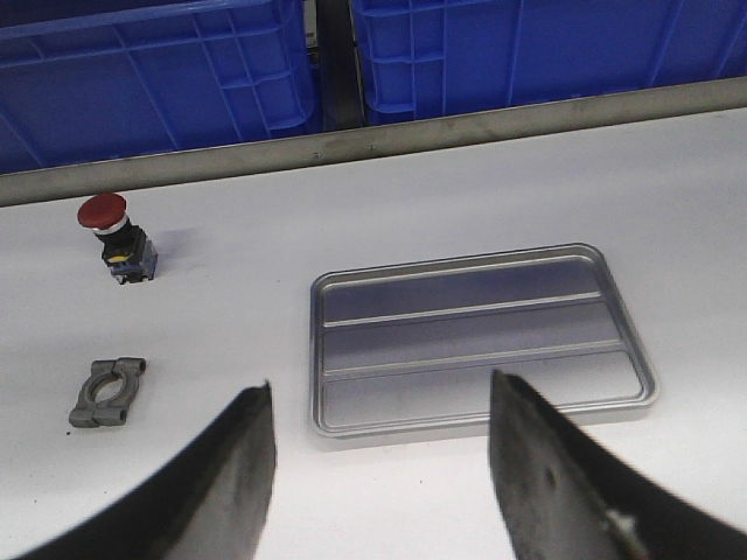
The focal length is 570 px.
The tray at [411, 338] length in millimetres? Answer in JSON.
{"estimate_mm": 234}
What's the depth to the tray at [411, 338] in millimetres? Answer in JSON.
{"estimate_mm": 433}
